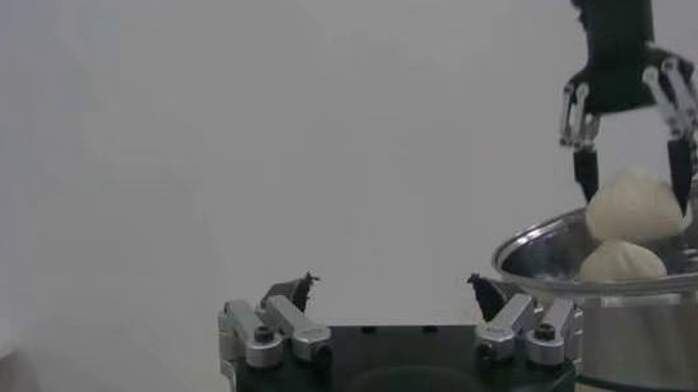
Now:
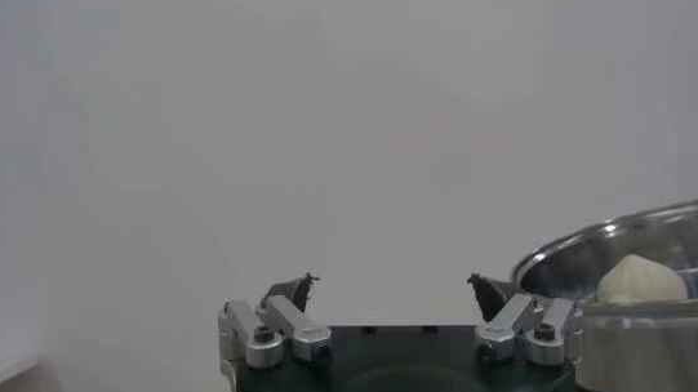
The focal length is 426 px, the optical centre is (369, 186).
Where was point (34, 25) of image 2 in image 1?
[3, 4]
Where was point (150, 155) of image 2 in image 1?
[128, 140]
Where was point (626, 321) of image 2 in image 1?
[605, 299]
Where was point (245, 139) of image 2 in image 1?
[227, 125]
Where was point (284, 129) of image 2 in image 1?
[266, 114]
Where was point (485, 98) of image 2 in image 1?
[470, 83]
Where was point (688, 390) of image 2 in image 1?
[664, 366]
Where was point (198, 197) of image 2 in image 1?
[178, 184]
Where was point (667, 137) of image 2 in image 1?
[651, 123]
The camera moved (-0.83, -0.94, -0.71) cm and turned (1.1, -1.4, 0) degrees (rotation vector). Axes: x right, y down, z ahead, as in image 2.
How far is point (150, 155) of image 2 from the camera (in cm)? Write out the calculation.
Same point in image 1: (128, 140)
Lens distortion: small
With the camera's turn undone = (128, 140) rotated by (-1.1, 1.4, 0) degrees = (142, 149)
Disparity in x = 142 - 150 = -8 px, too small to triangulate
Depth ≈ 66.7 cm
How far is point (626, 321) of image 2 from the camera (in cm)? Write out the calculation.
Same point in image 1: (605, 299)
Lens distortion: small
With the camera's turn undone = (605, 299) rotated by (-1.1, 1.4, 0) degrees = (620, 309)
Disparity in y = 309 - 321 = -12 px
Pixels from centre = 309 - 186 = 123 px
Depth = (focal length × move down - pixels from centre × move ahead) / disparity = (426 × (-0.94) - 123 × (-0.71)) / (-12) = (-400.44 - (-87.33)) / (-12) = -313.11 / (-12) = 26.1 cm
